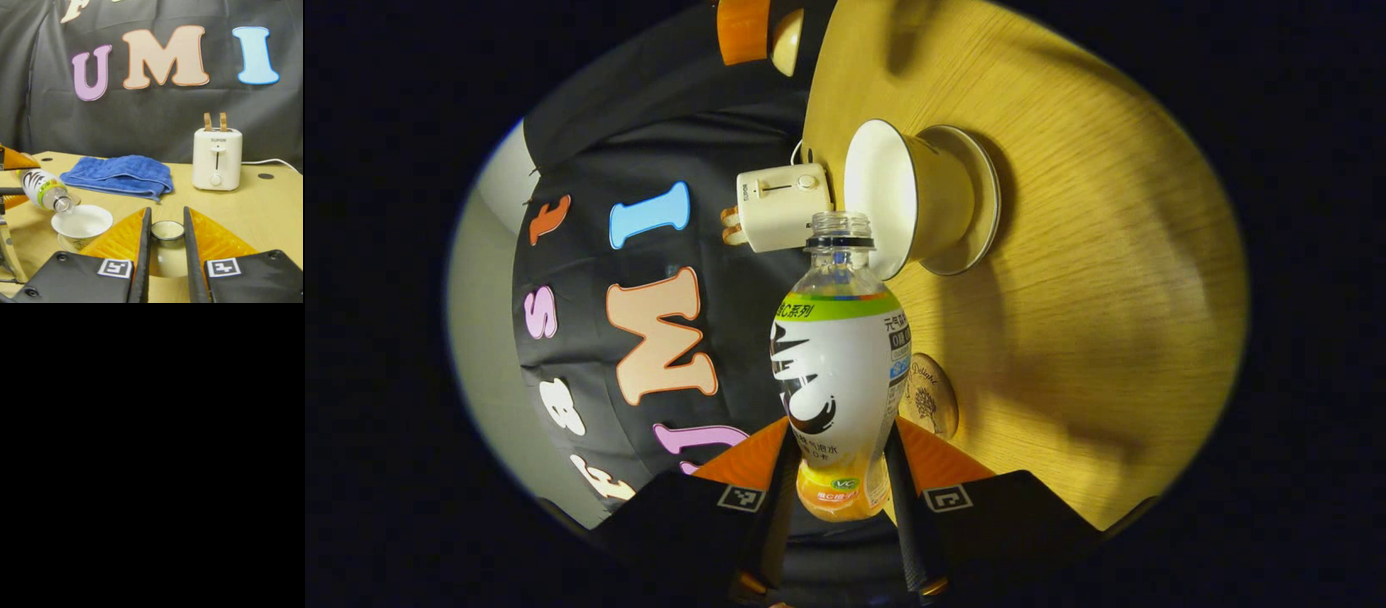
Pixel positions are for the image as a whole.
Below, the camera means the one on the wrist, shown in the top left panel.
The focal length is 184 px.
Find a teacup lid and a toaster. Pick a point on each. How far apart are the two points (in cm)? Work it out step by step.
Teacup lid: pixel (167, 230), depth ≈ 11.8 cm
Toaster: pixel (217, 158), depth ≈ 44.0 cm
Gap across the image ≈ 11.9 cm
Depth gap = 44.0 - 11.8 = 32.2 cm
Straight-line distance = √(gap across the image² + depth gap²) = √(11.9² + 32.2²) = 34.3 cm
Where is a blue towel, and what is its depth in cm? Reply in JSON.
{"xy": [117, 177], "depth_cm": 47.4}
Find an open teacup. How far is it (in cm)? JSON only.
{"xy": [82, 223], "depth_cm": 20.6}
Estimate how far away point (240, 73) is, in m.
0.667
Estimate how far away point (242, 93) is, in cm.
67.9
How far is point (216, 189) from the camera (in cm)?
45.2
